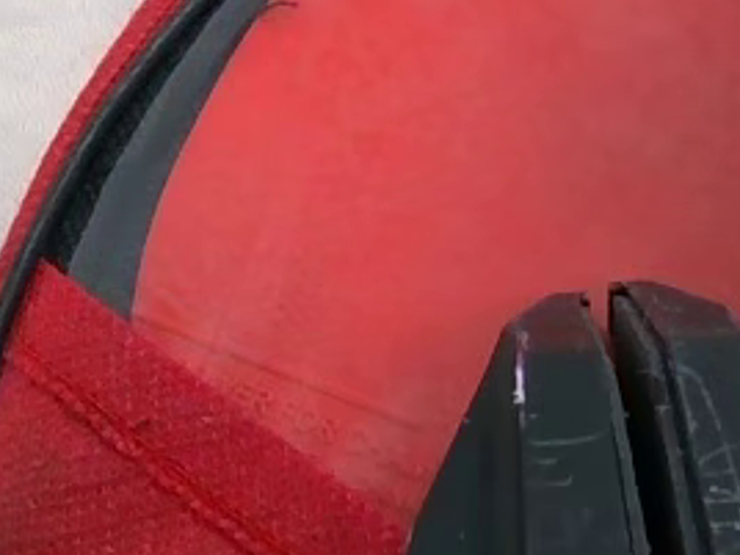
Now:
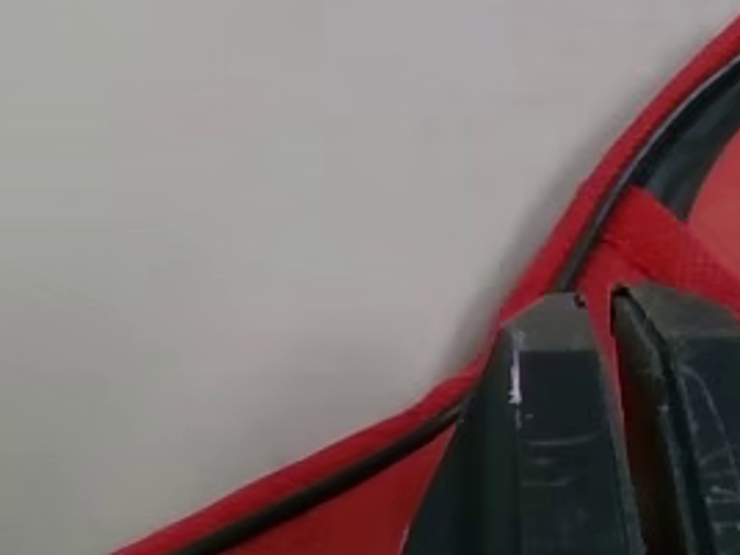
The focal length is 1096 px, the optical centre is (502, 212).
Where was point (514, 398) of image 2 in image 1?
on the gripper
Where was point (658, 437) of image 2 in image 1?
on the gripper
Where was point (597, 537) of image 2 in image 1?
on the gripper
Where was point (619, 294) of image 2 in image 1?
on the gripper
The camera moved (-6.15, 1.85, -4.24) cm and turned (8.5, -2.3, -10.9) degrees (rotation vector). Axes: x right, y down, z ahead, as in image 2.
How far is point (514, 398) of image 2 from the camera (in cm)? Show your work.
Same point in image 1: it moves with the camera, so can't triangulate
Depth ~ 7.5 cm
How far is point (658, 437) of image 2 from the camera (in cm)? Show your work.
Same point in image 1: it moves with the camera, so can't triangulate
Depth ~ 7.4 cm
